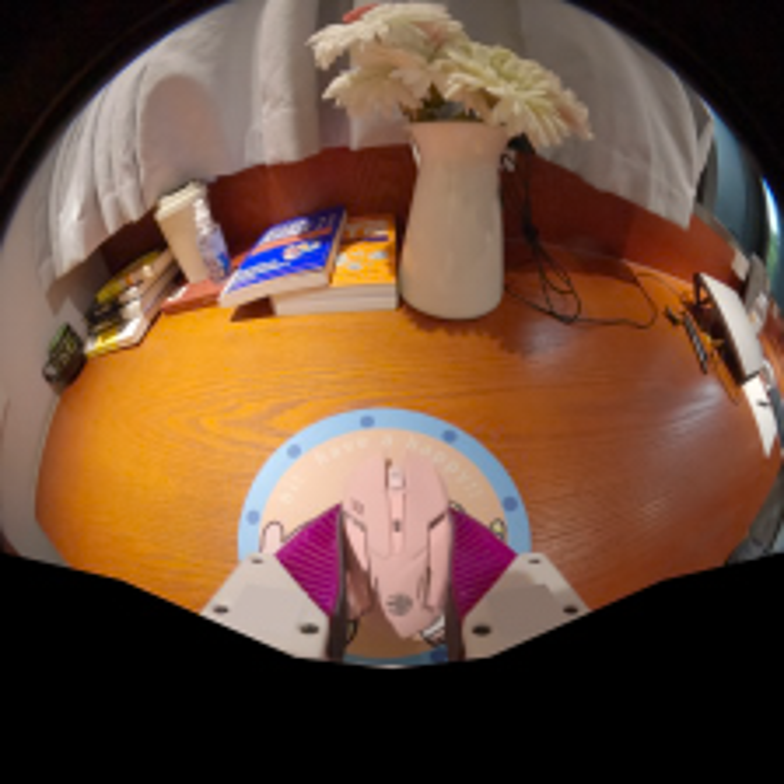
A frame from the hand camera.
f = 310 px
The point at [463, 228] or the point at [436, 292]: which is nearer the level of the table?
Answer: It's the point at [436, 292].
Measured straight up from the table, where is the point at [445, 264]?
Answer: It's 6.5 centimeters up.
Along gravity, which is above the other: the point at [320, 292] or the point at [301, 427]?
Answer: It's the point at [320, 292].
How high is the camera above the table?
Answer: It's 22.2 centimeters up.
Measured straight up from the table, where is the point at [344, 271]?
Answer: It's 3.7 centimeters up.
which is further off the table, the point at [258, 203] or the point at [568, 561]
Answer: The point at [258, 203] is higher.
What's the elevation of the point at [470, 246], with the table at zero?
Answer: It's 8.6 centimeters up.
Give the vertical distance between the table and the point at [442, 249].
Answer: Its height is 8.0 centimeters.
